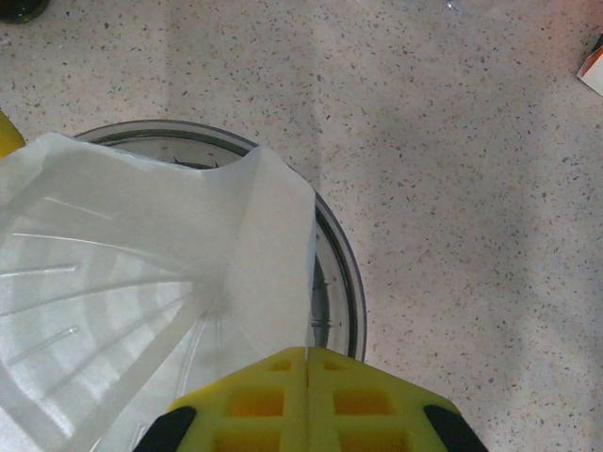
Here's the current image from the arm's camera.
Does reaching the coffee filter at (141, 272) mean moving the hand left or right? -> Left.
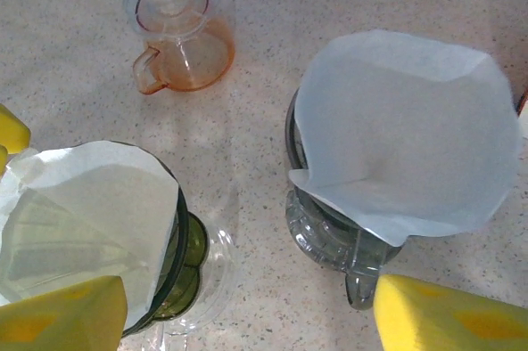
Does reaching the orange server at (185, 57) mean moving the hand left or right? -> Left.
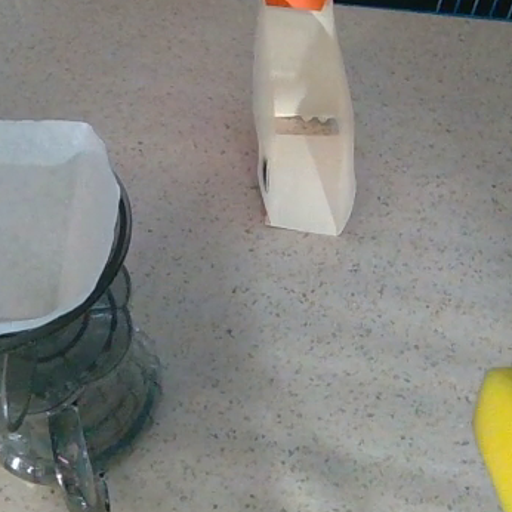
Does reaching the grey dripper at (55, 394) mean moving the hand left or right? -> Left.
